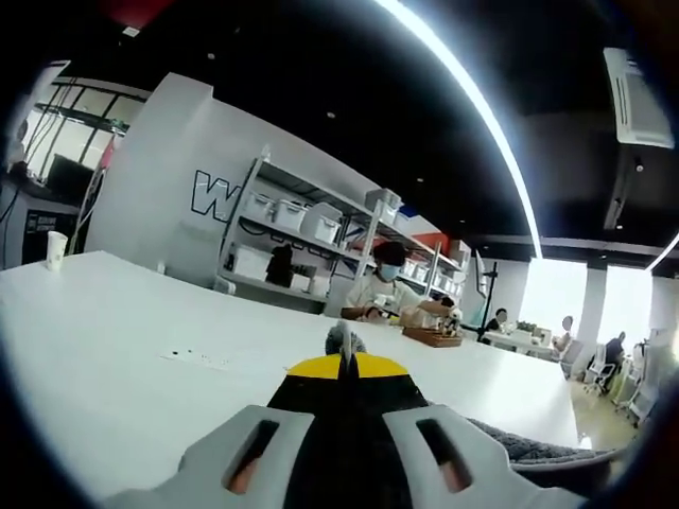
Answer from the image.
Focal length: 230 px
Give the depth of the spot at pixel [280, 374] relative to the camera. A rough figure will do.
Approximately 378 millimeters.

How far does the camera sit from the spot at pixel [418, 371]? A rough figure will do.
Somewhere near 598 millimeters.

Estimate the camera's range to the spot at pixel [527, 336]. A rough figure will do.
The camera is 2183 millimeters from the spot at pixel [527, 336].

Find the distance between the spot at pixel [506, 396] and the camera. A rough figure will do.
Its depth is about 428 millimeters.

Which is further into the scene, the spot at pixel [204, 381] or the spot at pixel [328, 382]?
The spot at pixel [204, 381] lies farther out.

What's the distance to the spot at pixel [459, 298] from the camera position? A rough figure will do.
4495 millimeters from the camera.

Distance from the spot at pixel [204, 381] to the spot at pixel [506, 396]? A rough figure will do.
They're about 750 millimeters apart.

